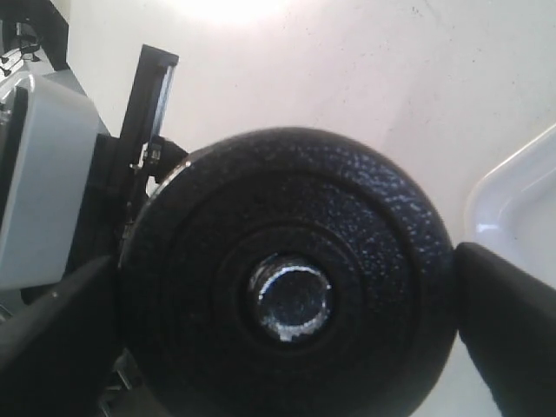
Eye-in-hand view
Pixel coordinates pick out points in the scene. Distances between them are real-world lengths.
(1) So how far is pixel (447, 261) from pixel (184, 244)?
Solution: 2.4 in
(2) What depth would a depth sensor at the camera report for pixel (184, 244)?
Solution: 3.8 in
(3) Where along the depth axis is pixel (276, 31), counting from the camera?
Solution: 14.3 in
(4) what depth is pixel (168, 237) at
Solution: 3.8 in
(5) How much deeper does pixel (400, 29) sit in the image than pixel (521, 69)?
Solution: 2.1 in
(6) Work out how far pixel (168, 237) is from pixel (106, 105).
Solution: 27.7 in
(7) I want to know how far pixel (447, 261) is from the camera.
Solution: 4.0 in
